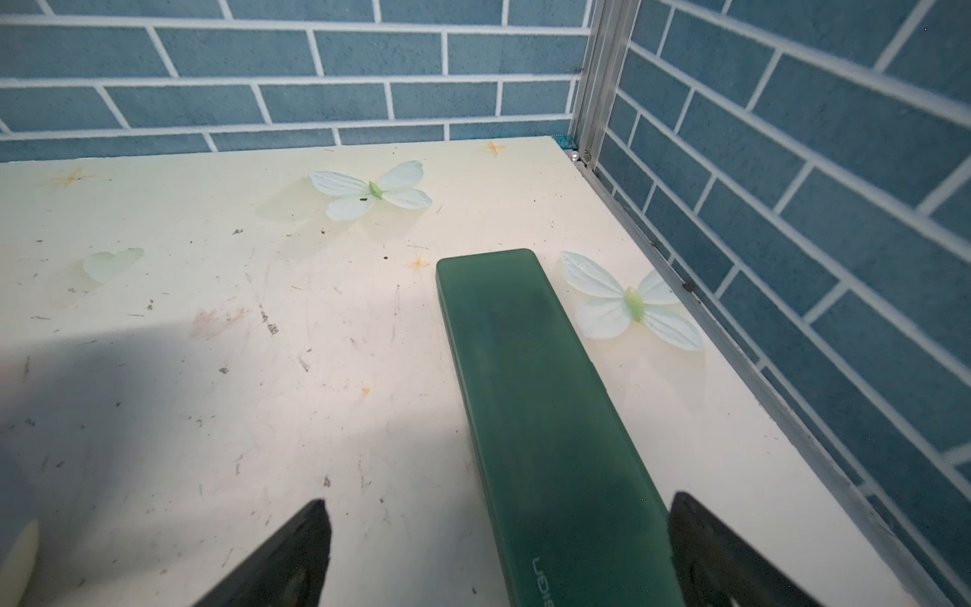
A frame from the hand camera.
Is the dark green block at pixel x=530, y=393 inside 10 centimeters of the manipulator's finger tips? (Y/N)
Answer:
Y.
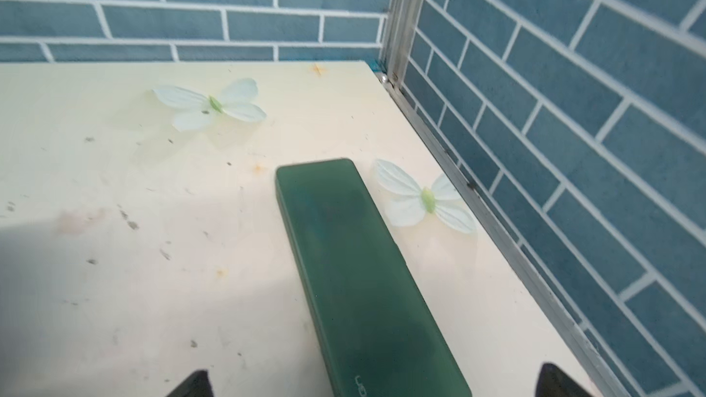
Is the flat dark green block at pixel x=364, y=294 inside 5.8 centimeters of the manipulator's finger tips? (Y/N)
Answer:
N.
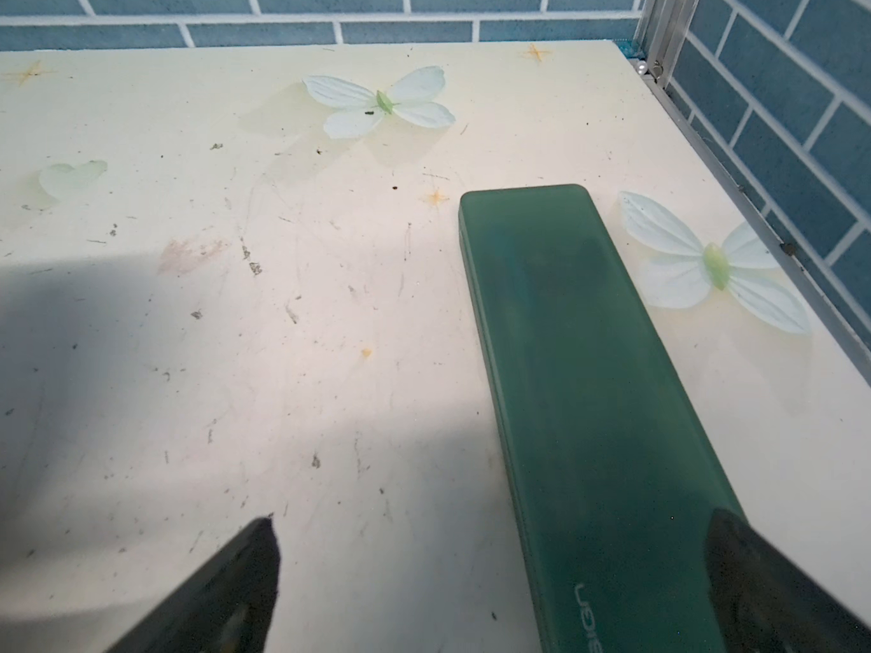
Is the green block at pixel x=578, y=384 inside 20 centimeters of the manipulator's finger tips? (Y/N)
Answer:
Y.
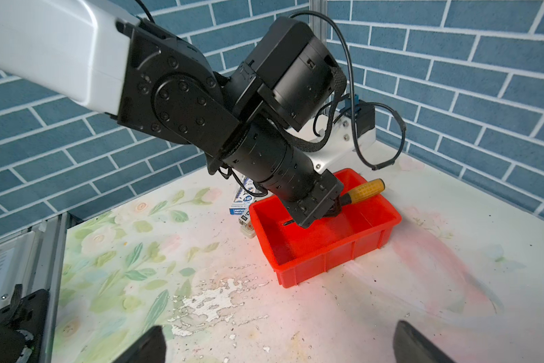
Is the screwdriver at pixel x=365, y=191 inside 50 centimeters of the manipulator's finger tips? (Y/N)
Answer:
Y.
